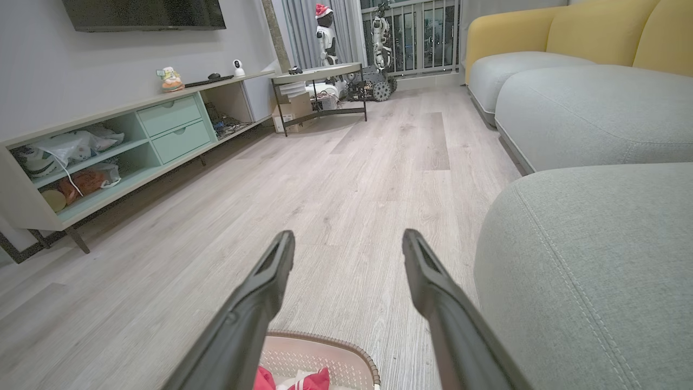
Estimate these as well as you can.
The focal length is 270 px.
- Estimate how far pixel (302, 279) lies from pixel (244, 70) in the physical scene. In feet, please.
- 8.7 feet
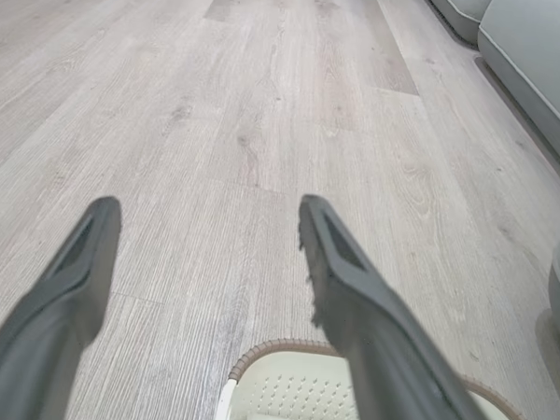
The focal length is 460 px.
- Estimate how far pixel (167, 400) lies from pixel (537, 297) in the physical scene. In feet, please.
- 2.1 feet
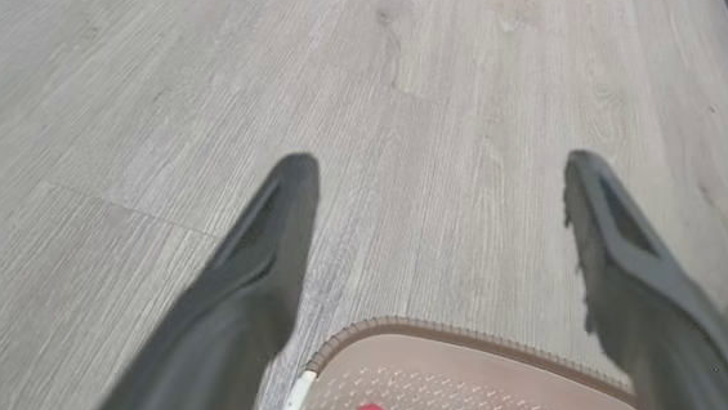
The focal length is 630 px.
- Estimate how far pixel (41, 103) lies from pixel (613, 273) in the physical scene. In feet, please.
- 2.4 feet
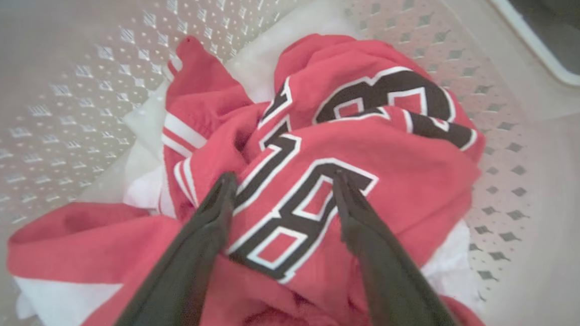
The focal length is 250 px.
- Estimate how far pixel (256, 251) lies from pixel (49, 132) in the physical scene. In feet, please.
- 0.4 feet
